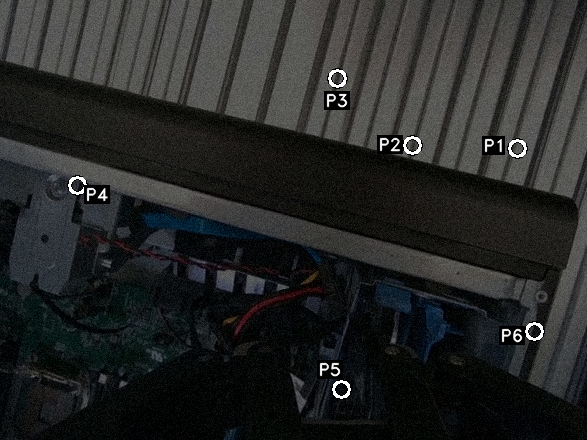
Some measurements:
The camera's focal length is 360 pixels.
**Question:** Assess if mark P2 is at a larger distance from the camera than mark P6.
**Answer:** yes

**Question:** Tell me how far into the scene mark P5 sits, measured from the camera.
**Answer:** 17.8 cm

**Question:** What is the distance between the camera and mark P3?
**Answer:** 33.0 cm

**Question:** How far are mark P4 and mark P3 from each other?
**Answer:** 23.3 cm

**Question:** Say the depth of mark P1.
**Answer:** 31.0 cm

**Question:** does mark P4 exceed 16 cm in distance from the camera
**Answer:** yes

